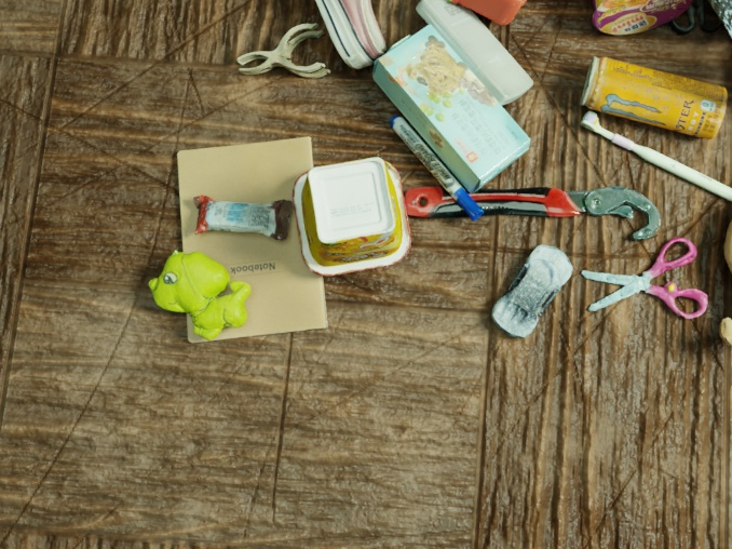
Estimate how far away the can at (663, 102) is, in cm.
105.5
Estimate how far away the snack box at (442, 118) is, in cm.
105.3
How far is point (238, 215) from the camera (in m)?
1.031
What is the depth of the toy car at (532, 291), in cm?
103.1
